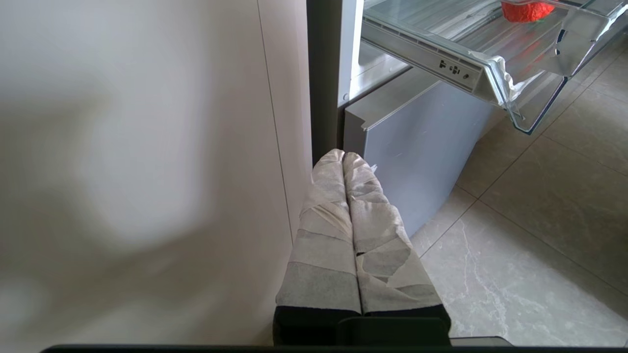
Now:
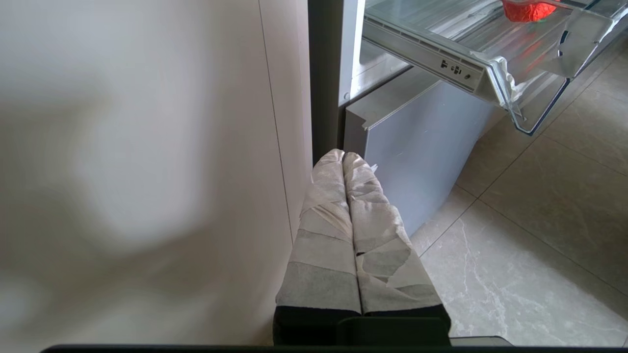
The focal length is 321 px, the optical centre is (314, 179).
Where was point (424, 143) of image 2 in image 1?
[423, 144]
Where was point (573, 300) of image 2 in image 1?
[574, 301]
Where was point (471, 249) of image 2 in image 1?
[472, 249]
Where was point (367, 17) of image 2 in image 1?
[366, 18]
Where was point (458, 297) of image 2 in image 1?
[459, 298]
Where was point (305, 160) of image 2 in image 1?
[305, 160]
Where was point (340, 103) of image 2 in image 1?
[339, 104]
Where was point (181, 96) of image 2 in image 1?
[180, 97]
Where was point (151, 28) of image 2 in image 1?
[150, 29]
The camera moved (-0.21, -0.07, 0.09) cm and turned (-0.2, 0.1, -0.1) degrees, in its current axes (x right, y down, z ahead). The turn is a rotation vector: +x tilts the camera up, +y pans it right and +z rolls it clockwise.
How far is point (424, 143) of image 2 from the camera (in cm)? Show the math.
In image 1: (423, 144)
Lens distortion: small
Corrected for the turn = (423, 144) rotated by (0.2, -0.1, 0.1) degrees = (422, 143)
Disparity in x = 422 - 424 = -2 px, too small to triangulate
Depth ~ 67.1 cm
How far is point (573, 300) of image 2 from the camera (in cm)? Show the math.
In image 1: (574, 301)
Lens distortion: small
Corrected for the turn = (574, 301) rotated by (0.2, -0.1, 0.1) degrees = (573, 300)
Disparity in x = 573 - 573 = 0 px, too small to triangulate
Depth ~ 107.2 cm
